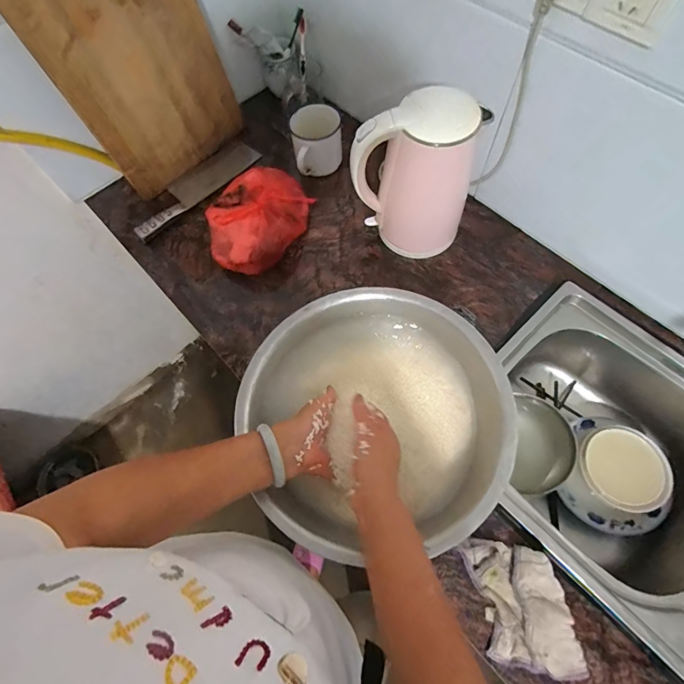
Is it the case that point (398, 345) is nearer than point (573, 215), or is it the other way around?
point (398, 345)

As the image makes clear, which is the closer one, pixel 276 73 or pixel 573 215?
pixel 573 215

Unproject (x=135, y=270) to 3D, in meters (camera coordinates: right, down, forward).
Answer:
(-0.553, -0.192, 1.030)

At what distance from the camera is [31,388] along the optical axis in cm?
107.7

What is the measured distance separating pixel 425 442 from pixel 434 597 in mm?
235

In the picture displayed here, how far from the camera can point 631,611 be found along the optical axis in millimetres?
491

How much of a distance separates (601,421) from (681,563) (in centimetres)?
24.2

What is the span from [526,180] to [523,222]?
0.077m

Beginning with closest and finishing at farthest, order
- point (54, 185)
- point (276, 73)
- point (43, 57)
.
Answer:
point (43, 57) → point (54, 185) → point (276, 73)

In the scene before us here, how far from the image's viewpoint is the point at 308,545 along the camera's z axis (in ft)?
1.467

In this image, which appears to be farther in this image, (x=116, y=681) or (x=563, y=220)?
(x=563, y=220)

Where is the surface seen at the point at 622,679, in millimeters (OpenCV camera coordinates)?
(346, 416, 474)

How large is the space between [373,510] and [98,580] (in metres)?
0.236

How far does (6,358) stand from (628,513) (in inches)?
54.56

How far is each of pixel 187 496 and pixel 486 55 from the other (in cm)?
81.6

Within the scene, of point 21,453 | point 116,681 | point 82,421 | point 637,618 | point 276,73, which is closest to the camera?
point 116,681

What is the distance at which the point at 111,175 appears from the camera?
32.53 inches

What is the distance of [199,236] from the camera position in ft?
2.539

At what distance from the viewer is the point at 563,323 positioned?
67.3 centimetres

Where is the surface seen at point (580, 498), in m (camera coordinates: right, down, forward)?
(0.436, 0.287, 0.703)

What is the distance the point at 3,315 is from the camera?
0.884 metres

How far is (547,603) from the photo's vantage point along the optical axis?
481 mm

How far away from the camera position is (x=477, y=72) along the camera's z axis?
68.9 centimetres
